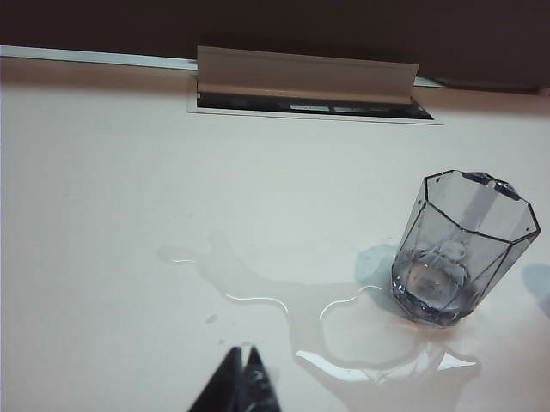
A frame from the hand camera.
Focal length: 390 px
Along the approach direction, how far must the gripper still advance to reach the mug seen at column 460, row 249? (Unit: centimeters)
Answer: Estimated 14.9 cm.
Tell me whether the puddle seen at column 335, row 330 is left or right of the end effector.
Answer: From what I can see, right.
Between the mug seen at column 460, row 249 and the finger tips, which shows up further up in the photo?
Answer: The mug seen at column 460, row 249 is further up in the photo.
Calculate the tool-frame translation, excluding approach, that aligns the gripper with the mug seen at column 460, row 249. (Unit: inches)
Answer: Go 4.9 in right and 2.8 in down.
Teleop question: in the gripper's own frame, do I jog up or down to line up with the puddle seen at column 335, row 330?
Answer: You'd move down.
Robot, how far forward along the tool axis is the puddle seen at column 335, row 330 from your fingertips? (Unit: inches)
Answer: Around 5.9 in forward.
